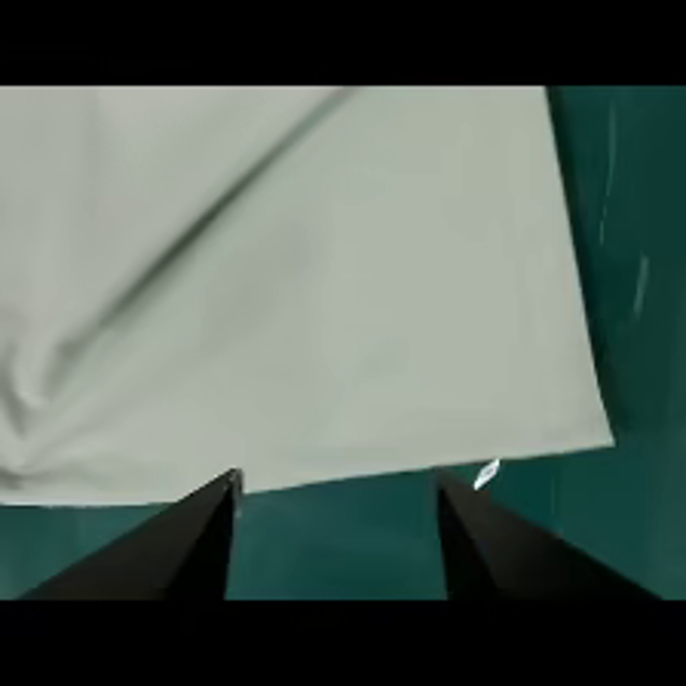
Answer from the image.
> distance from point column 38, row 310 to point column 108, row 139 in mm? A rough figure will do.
86
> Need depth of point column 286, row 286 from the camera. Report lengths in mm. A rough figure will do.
286
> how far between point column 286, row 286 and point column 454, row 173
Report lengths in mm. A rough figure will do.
78
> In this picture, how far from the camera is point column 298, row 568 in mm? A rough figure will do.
326
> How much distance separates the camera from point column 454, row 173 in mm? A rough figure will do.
256
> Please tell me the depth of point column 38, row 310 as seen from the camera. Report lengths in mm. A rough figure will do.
323
